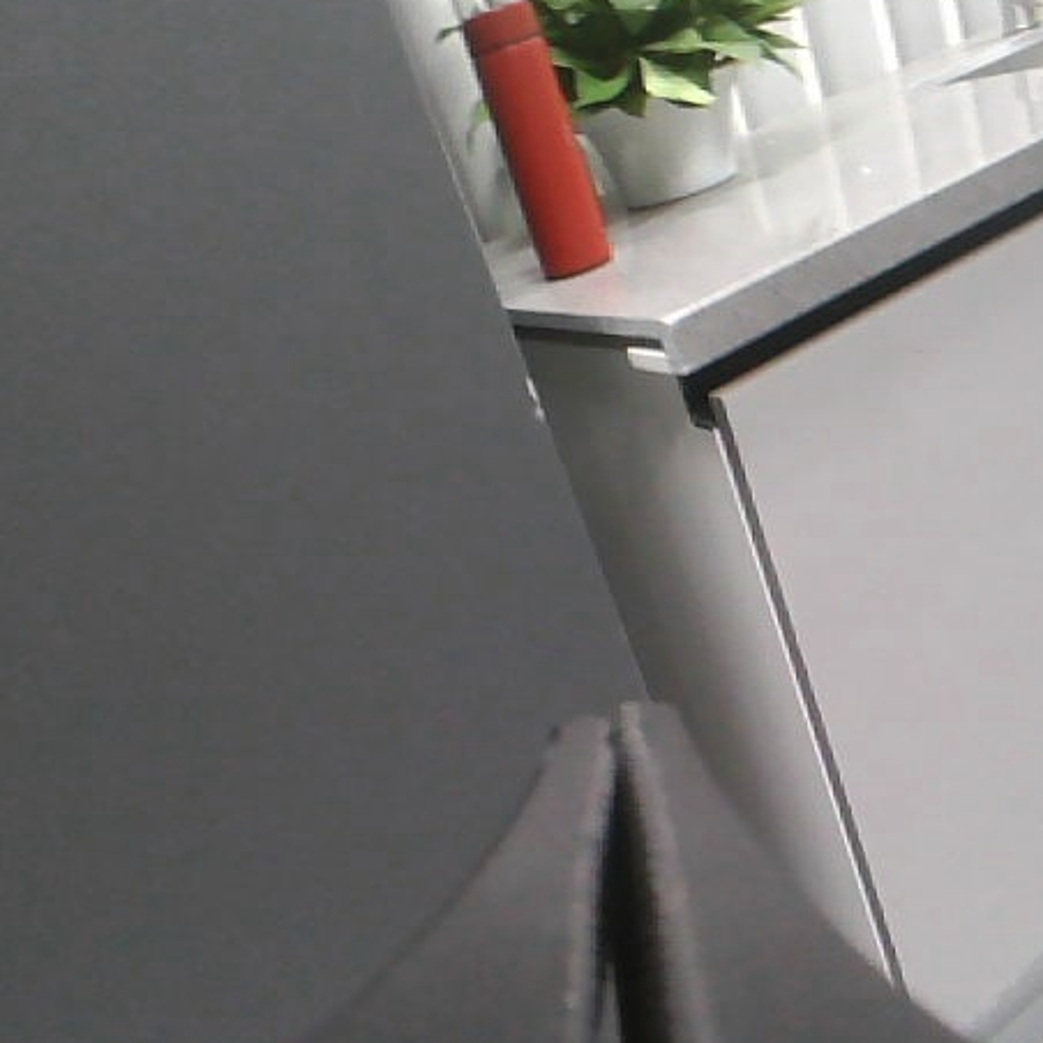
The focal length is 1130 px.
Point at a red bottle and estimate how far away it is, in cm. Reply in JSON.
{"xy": [543, 141], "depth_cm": 112.0}
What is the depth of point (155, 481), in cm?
52.0
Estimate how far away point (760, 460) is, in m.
0.890
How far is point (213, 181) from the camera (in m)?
0.515
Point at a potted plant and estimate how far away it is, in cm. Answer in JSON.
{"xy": [644, 42], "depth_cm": 131.7}
